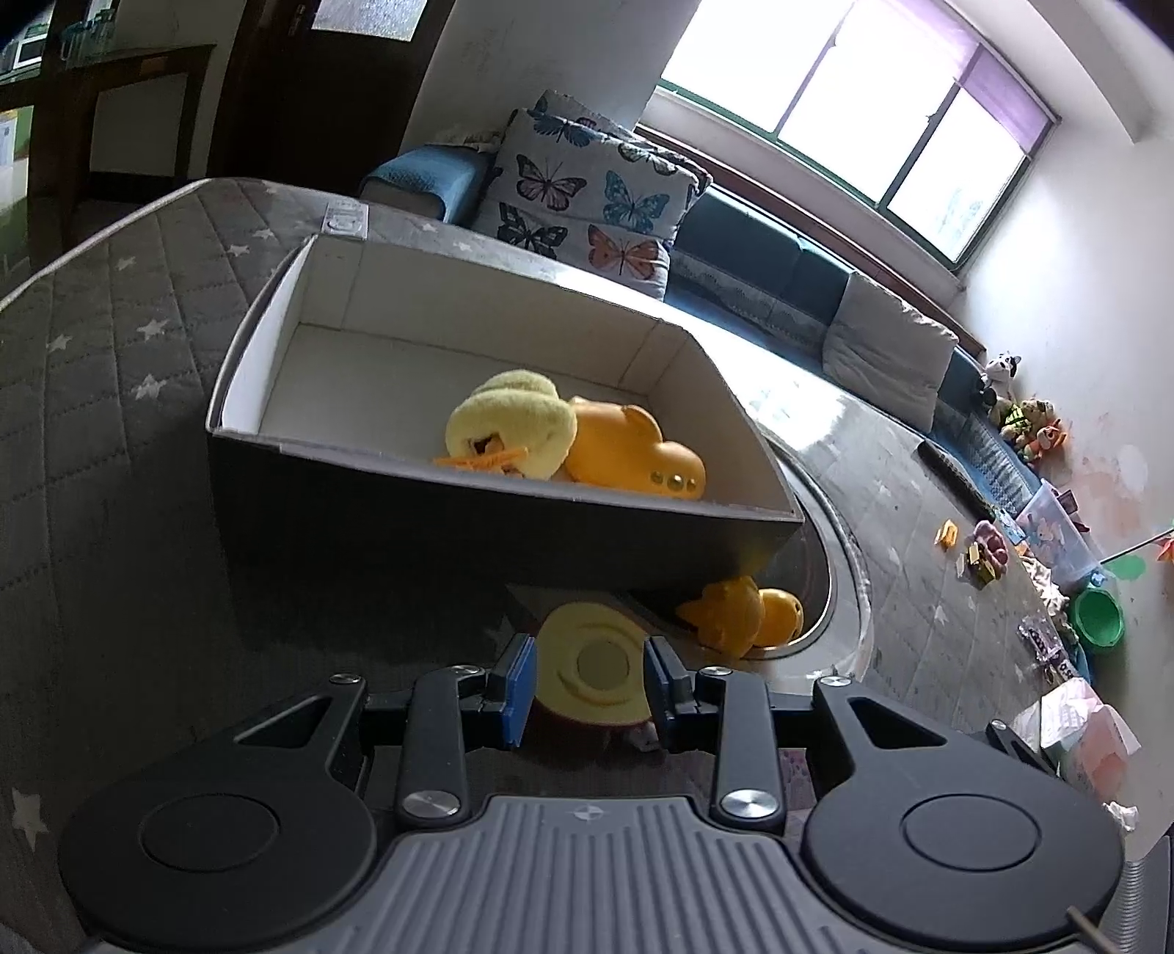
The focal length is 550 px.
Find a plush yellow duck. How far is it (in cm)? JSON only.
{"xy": [515, 425], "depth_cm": 24.6}
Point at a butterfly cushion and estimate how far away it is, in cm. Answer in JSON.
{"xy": [572, 194], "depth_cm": 139.8}
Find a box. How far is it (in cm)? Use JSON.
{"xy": [348, 365], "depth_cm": 30.2}
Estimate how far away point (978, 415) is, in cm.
202.7
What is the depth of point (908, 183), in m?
2.156
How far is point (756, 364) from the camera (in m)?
0.607
